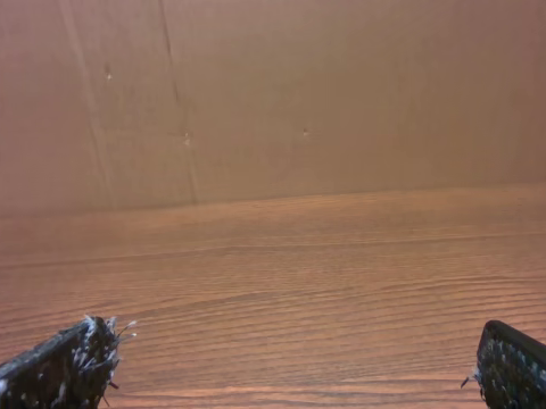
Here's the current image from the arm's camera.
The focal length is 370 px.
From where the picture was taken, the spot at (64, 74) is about 0.581 m away.
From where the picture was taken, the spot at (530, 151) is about 0.587 m away.
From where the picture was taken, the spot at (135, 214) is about 0.643 m away.
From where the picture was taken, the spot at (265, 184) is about 0.637 m away.
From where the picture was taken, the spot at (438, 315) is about 0.349 m away.
